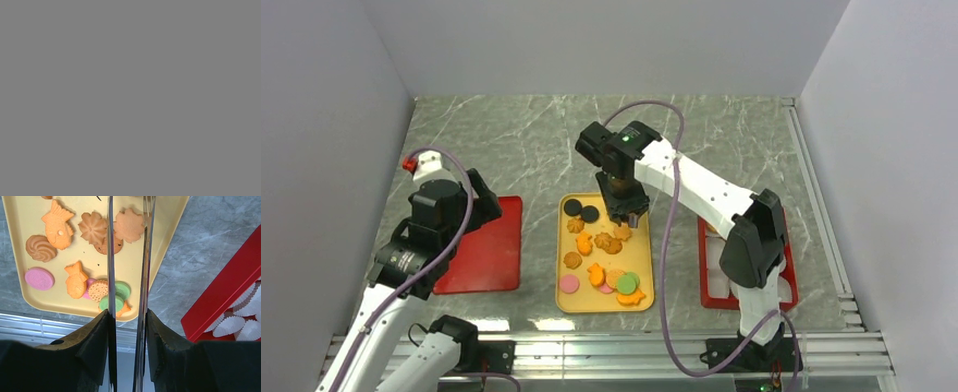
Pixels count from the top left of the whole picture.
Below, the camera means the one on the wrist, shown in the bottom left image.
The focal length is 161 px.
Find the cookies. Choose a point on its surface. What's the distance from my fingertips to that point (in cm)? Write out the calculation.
Where the fingertips would meet: pixel (127, 313), depth ≈ 14.9 cm
Cookies: pixel (57, 224), depth ≈ 21.1 cm
Forward = object depth − fingertip depth = 21.1 − 14.9 = 6.2 cm
Right of the fingertips ≈ -9.5 cm
Down from the fingertips ≈ -10.9 cm
Total distance = √(forward² + right² + down²) = √(6.2² + (-9.5)² + (-10.9)²) = 15.7 cm
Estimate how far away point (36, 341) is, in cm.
39.2
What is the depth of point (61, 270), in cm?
27.1
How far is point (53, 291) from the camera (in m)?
0.299
